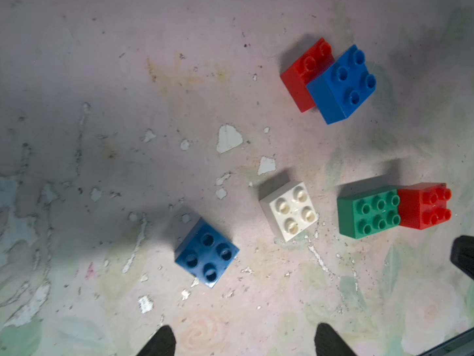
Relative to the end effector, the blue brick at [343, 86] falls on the right.
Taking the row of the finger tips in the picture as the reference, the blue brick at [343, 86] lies above it.
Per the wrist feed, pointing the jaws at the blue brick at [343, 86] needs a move up.
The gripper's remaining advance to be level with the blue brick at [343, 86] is 9.5cm.
